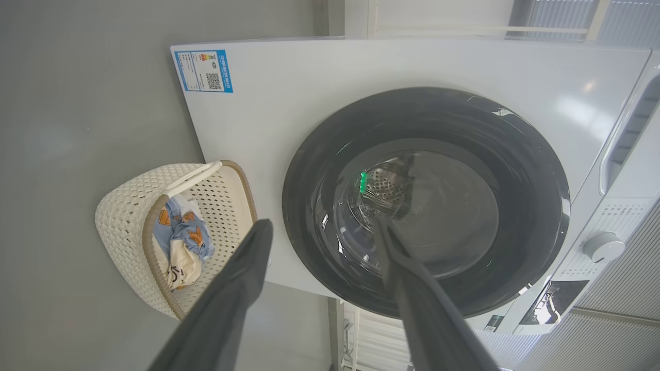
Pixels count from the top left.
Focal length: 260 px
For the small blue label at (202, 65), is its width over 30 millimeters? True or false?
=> True
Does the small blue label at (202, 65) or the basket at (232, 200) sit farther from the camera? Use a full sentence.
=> Between the small blue label at (202, 65) and the basket at (232, 200), the greater distance from the camera belongs to the basket.
